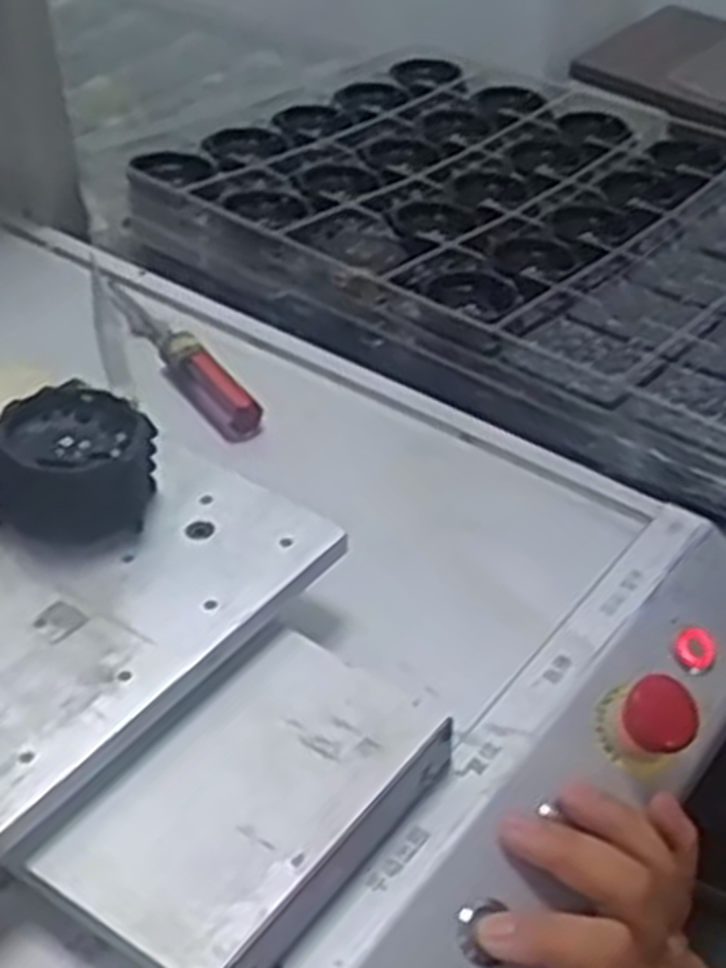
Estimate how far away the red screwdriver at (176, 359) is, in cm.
60.0
